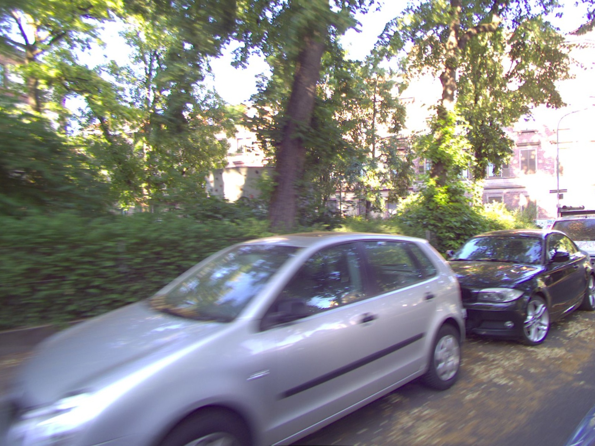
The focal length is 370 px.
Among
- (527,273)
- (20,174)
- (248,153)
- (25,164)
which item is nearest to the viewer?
(527,273)

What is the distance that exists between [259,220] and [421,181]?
19.9ft

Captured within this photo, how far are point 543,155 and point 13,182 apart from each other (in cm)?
3771

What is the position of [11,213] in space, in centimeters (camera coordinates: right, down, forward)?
(-394, -12, 526)

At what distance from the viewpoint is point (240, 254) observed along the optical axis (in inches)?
119

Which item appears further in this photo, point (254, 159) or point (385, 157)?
point (385, 157)

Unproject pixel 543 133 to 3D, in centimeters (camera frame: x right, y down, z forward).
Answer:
(2205, -774, 3212)

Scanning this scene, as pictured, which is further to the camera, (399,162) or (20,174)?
(399,162)

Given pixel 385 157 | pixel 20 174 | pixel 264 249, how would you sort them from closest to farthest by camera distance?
pixel 264 249 → pixel 20 174 → pixel 385 157

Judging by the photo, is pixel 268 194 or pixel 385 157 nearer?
pixel 268 194

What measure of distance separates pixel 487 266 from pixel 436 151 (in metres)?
6.47

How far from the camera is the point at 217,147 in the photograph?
23065 mm

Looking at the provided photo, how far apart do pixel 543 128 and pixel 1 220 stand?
38474mm

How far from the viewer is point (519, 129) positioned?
32715 millimetres

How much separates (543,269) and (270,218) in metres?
4.56

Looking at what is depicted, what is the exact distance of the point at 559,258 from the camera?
5159mm

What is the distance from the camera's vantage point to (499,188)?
33243mm

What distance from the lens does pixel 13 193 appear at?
17.6 ft

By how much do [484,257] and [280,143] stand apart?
4227 mm

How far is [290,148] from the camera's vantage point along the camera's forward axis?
23.9ft

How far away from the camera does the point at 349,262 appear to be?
14.9 ft

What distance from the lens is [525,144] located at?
32.5m

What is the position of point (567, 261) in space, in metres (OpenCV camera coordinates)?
(3.97, 0.54, 5.28)
